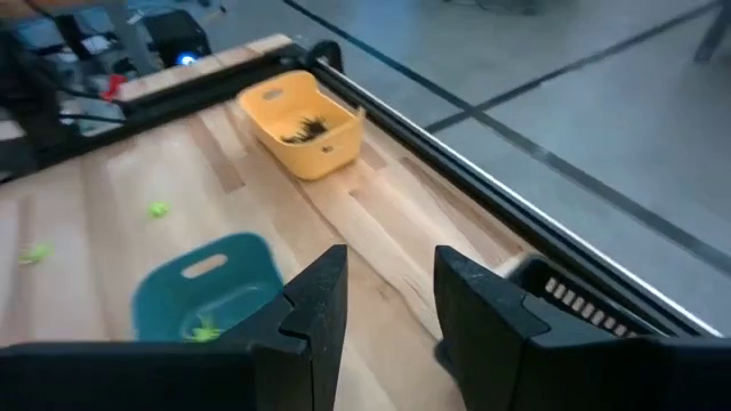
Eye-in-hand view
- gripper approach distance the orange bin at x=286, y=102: 41.6 centimetres
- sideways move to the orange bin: 11.5 centimetres to the left
